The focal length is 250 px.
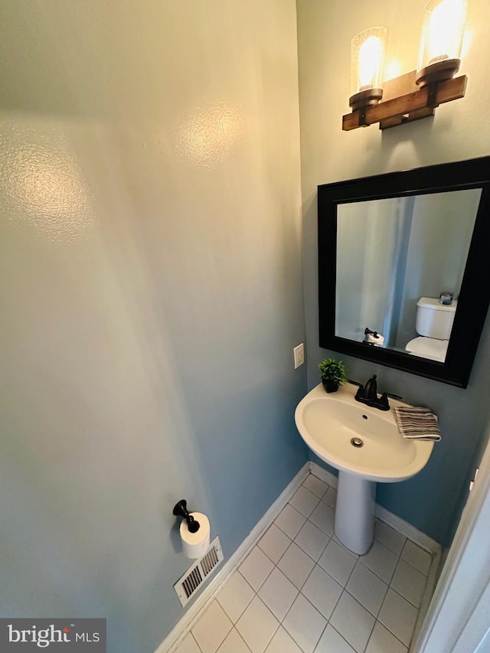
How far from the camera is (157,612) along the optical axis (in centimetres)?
104

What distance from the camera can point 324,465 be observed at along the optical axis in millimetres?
1740

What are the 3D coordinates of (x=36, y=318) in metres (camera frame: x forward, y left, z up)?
(0.59, 0.49, 0.02)

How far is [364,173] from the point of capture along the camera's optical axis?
39.2 inches

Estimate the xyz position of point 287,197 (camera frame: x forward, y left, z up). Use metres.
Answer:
(1.12, -0.19, 0.58)

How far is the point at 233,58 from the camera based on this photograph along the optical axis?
0.82 m

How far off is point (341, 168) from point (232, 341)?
2.82ft

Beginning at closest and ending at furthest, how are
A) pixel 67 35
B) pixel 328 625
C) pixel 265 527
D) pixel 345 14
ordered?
pixel 67 35, pixel 345 14, pixel 328 625, pixel 265 527

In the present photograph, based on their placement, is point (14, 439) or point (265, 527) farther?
point (265, 527)

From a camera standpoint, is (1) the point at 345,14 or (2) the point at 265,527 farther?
(2) the point at 265,527

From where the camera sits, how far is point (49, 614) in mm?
733

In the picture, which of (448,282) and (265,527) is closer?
(448,282)

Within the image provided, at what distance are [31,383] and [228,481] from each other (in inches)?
38.1

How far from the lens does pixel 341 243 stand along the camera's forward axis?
1153mm

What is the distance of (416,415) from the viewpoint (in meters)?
1.11

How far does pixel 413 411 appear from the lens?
113 cm

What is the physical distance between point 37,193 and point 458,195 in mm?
1216

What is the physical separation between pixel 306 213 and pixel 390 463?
121cm

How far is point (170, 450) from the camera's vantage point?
930 millimetres

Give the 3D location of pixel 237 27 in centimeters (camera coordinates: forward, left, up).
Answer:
(80, 2, 97)

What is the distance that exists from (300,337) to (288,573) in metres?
1.28

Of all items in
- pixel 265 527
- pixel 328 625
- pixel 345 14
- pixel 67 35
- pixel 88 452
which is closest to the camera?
pixel 67 35

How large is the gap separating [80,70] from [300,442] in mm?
1934
